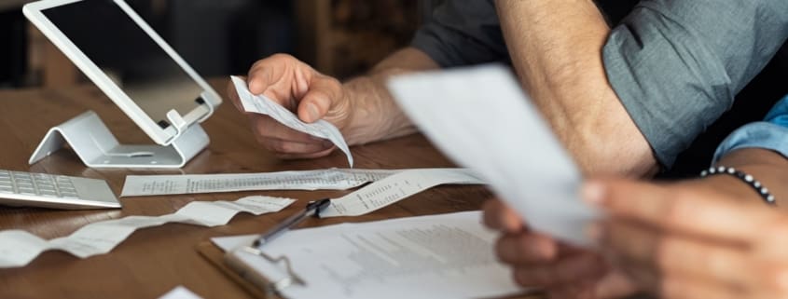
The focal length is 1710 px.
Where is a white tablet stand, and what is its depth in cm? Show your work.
Location: (115, 152)
Endpoints: (38, 144), (202, 148)
Span in the image = sqrt((202 - 38)^2 + (148 - 144)^2) = 164 px
Actual span ≈ 15.8 cm
Distance = focal length * actual span / span in the image = 1710 * 15.8 / 164 = 164.7 cm
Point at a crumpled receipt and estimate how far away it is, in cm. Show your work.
Location: (289, 116)
Endpoints: (230, 78), (352, 155)
Span in the image = sqrt((352 - 230)^2 + (155 - 78)^2) = 144 px
Actual span ≈ 13.5 cm
Distance = focal length * actual span / span in the image = 1710 * 13.5 / 144 = 160.3 cm
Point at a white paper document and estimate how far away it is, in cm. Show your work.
Location: (252, 183)
Endpoints: (123, 185), (397, 171)
Span in the image = sqrt((397 - 123)^2 + (185 - 171)^2) = 274 px
Actual span ≈ 24.6 cm
Distance = focal length * actual span / span in the image = 1710 * 24.6 / 274 = 153.5 cm
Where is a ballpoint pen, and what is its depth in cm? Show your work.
Location: (293, 221)
Endpoints: (252, 245), (330, 199)
Span in the image = sqrt((330 - 252)^2 + (245 - 199)^2) = 91 px
Actual span ≈ 7.3 cm
Distance = focal length * actual span / span in the image = 1710 * 7.3 / 91 = 137.2 cm
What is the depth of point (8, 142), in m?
1.699
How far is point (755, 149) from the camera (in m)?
1.403
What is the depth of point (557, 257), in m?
1.197
